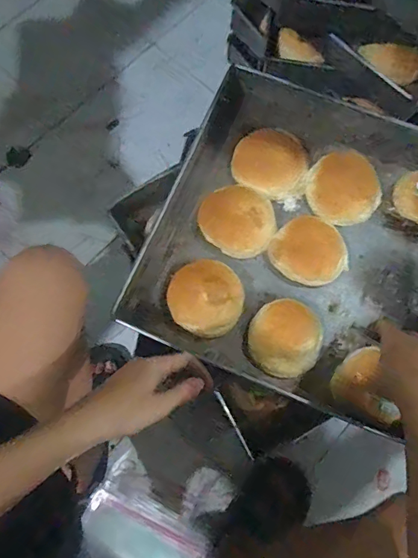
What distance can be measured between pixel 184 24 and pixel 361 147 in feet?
2.058

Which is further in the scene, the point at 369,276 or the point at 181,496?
the point at 181,496

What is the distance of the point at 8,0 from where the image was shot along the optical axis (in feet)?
3.335

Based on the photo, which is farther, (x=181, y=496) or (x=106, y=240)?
(x=106, y=240)

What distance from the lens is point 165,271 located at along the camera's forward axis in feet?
1.955

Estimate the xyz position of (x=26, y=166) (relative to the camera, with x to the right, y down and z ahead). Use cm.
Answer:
(-39.9, -24.6, 94.3)

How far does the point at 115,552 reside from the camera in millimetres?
447

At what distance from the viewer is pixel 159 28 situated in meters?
1.022

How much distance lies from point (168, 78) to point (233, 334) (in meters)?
0.663

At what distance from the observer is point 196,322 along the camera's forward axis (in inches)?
21.38

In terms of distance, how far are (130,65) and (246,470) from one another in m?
0.886

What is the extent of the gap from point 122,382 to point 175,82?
77.7 cm

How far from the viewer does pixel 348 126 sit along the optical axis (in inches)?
24.83

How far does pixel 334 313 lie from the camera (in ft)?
1.895

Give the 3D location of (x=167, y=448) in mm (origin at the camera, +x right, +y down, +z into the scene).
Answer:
(-78, 313, 803)

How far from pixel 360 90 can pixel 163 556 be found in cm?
67.4

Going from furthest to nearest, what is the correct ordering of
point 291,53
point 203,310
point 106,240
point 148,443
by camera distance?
point 106,240
point 148,443
point 291,53
point 203,310

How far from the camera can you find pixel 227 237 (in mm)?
590

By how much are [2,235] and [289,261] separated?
63.3 cm

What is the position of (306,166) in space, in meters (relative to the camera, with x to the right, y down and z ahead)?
(0.143, -0.164, 0.631)

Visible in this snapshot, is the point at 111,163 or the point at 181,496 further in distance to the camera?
the point at 111,163

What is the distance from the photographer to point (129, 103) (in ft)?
3.176

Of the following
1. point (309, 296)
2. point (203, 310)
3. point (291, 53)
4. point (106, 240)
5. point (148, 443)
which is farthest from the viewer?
point (106, 240)
